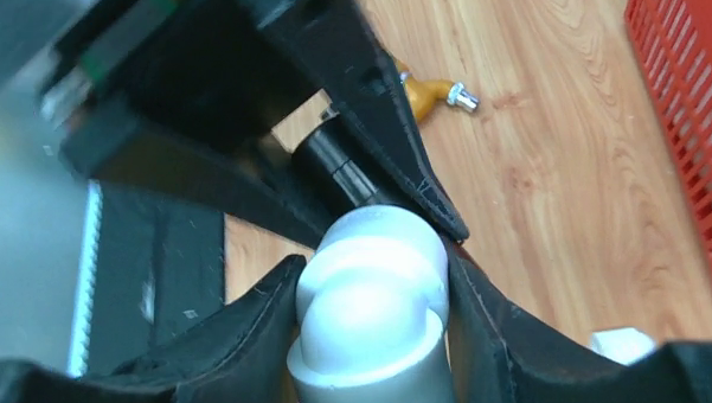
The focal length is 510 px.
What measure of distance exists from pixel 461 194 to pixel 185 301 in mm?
260

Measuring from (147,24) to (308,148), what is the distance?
63 mm

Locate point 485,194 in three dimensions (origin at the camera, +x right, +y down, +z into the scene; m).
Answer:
(0.118, -0.006, 0.458)

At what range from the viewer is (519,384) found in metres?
0.07

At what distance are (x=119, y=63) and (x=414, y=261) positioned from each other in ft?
0.26

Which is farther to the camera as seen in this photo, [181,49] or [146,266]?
[146,266]

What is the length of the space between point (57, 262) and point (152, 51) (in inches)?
16.99

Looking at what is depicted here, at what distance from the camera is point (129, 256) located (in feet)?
1.52

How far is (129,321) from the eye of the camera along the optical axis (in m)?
0.44

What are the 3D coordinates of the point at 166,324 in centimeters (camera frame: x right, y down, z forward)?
(-15.9, 10.4, 43.4)

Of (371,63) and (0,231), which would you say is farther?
(0,231)

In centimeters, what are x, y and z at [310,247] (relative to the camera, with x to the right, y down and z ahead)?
(-1.5, 1.5, 16.8)

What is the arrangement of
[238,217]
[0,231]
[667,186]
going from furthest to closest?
[0,231] → [667,186] → [238,217]

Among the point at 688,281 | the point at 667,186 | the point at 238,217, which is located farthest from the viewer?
the point at 667,186

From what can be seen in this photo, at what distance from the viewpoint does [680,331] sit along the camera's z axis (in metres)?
0.39

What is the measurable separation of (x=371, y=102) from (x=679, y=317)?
38.1 cm

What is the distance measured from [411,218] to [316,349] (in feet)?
0.15

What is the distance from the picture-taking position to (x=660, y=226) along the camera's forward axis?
0.43 m

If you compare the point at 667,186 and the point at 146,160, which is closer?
the point at 146,160

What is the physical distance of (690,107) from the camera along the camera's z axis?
0.40 metres

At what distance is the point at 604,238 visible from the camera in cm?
42.8

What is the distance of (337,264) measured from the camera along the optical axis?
0.387 feet

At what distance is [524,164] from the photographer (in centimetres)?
46.7
